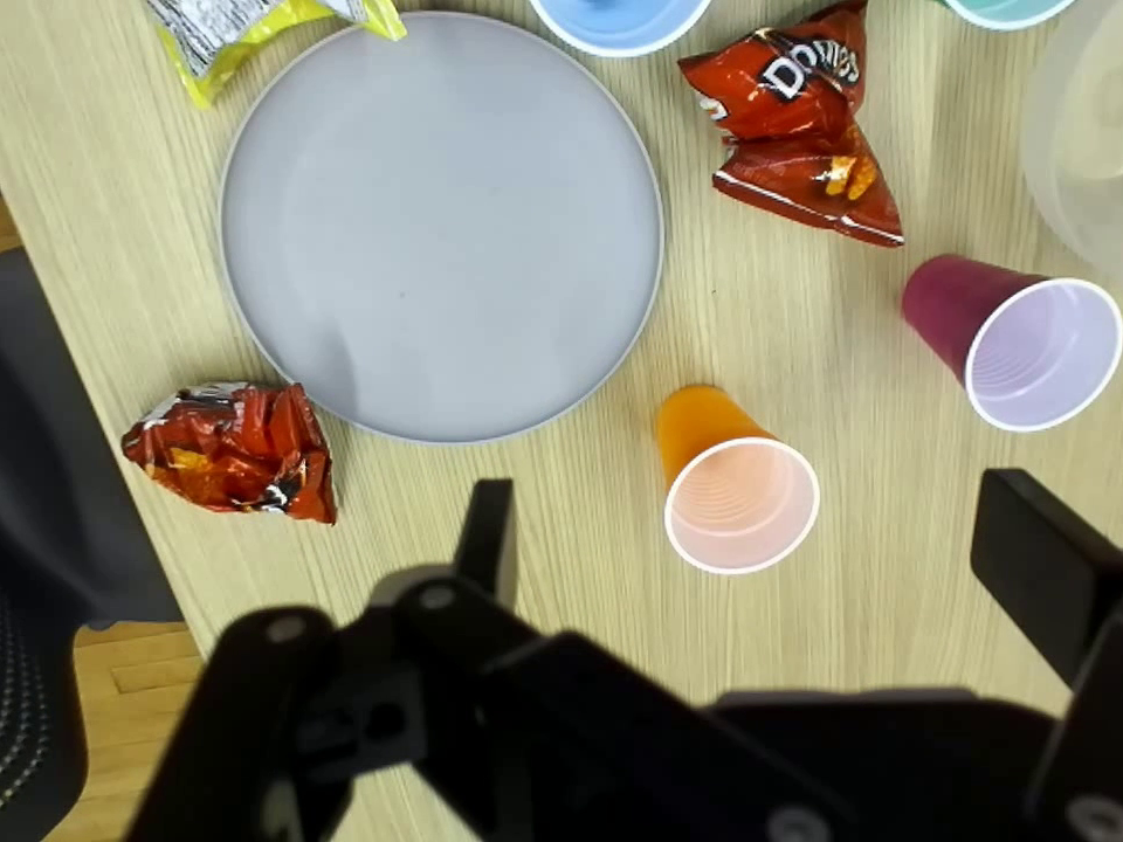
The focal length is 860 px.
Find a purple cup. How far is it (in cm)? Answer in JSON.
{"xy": [952, 311], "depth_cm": 51.0}
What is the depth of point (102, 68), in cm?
47.8
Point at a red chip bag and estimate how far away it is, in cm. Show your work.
Location: (233, 450)
Edge pixels: (124, 435), (331, 457)
Apparent size = √((331 - 124)² + (457 - 435)²) = 208 px
Physical size ≈ 12.2 cm
Depth = focal length × physical size / apparent size = 860 × 12.2 / 208 = 50.4 cm
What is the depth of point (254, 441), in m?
0.52
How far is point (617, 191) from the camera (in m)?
0.53
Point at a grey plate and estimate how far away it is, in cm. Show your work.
Location: (442, 234)
Edge pixels: (220, 228), (662, 228)
Apparent size = 662 - 220 = 442 px
Physical size ≈ 26.8 cm
Depth = focal length × physical size / apparent size = 860 × 26.8 / 442 = 52.1 cm
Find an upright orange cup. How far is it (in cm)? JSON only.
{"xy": [689, 437], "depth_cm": 52.2}
